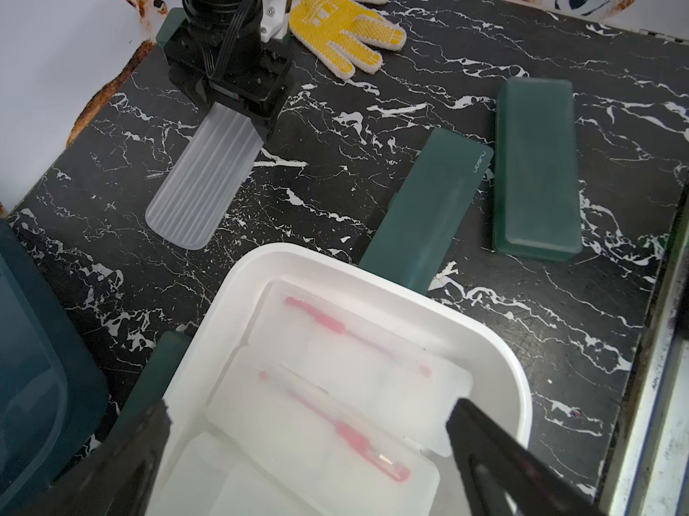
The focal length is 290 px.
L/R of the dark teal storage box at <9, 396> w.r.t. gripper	left
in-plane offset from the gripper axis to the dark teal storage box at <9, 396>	34 centimeters left / 19 centimeters down
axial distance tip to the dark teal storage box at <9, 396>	16 centimeters
